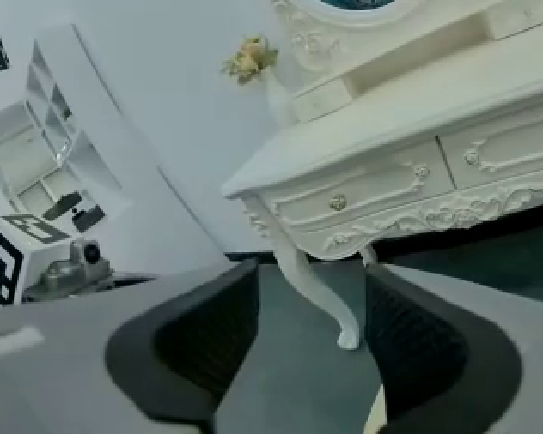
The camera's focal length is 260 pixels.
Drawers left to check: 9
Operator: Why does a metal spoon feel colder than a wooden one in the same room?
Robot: Metal conducts heat away from your hand faster than wood does.
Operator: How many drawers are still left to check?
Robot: 9 drawers
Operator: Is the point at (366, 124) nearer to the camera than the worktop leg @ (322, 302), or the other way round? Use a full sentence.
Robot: The nearer to the camera, of the worktop leg @ (322, 302) and the point at (366, 124), is the point at (366, 124).
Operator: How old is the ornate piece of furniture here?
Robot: Can't tell from the photo.
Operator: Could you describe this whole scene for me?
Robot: A tilted view shows an ornate white dressing table with carved drawers and curved legs against a pale wall, with a vase of yellowish flowers on top. White shelving and some other items are on the left, and the floor is a dark grey-green. Two black gripper fingers reach in from the bottom of the view.
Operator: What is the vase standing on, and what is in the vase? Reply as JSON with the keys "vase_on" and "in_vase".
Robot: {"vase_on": "white dressing table", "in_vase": "yellowish flowers"}
